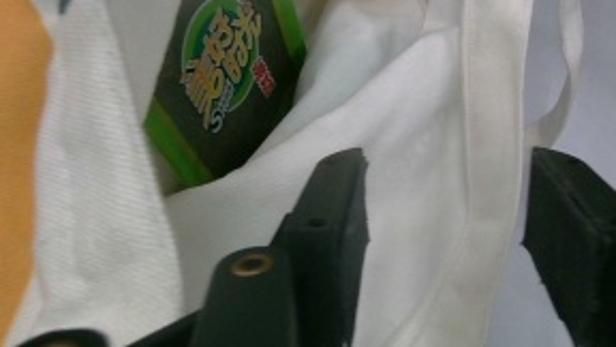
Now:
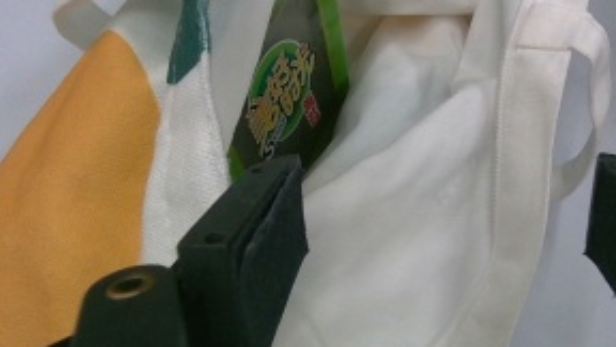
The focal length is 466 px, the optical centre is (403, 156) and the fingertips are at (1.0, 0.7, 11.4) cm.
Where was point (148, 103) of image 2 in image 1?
[43, 49]
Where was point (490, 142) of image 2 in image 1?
[458, 95]
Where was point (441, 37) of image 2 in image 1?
out of view
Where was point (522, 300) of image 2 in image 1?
[502, 262]
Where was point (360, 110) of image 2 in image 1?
[315, 71]
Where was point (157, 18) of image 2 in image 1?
out of view
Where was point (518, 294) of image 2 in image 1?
[497, 255]
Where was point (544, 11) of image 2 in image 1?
out of view
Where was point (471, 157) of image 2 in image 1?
[439, 112]
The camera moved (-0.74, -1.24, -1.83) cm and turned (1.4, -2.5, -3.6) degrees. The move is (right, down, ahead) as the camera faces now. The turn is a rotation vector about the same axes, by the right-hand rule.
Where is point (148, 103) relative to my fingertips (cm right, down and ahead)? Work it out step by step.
Match in image 1: (43, 49)
Lens distortion: small
With the camera's turn undone = (43, 49) rotated by (-1.4, 2.5, 3.6) degrees = (83, 43)
Disparity in x = 83 - 148 = -65 px
Pixels from centre = 83 - 403 = -320 px
Depth = (focal length * move right - pixels from centre * move ahead) / disparity = (466 * (-0.74) - (-320) * (-1.83)) / (-65) = (-344.84 - 585.6) / (-65) = -930.44 / (-65) = 14.3 cm
Right of the camera = (x - centre x) * depth / focal length = (148 - 403) * 14.3 / 466 = -7.8 cm
Down from the camera = (y - centre y) * depth / focal length = (103 - 156) * 14.3 / 466 = -1.6 cm
From the fingertips = (right, down, depth) - fingertips = (-7.8, -1.6, 14.3) - (1.0, 0.7, 11.4) = (-8.8, -2.3, 2.9) cm
Would the fingertips close on that exact spot? no
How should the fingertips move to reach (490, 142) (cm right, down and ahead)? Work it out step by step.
Match in image 1: (458, 95)
Lens distortion: small
With the camera's turn undone = (458, 95) rotated by (-1.4, 2.5, 3.6) degrees = (482, 110)
Disparity in y = 110 - 142 = -32 px
Pixels from centre = 110 - 156 = -46 px
Depth = (focal length * move down - pixels from centre * move ahead) / disparity = (466 * (-1.24) - (-46) * (-1.83)) / (-32) = (-577.84 - 84.18) / (-32) = -662.02 / (-32) = 20.7 cm
Right of the camera = (x - centre x) * depth / focal length = (490 - 403) * 20.7 / 466 = 3.9 cm
Down from the camera = (y - centre y) * depth / focal length = (142 - 156) * 20.7 / 466 = -0.6 cm
From the fingertips = (right, down, depth) - fingertips = (3.9, -0.6, 20.7) - (1.0, 0.7, 11.4) = (2.9, -1.3, 9.3) cm
Would the fingertips close on that exact spot? no
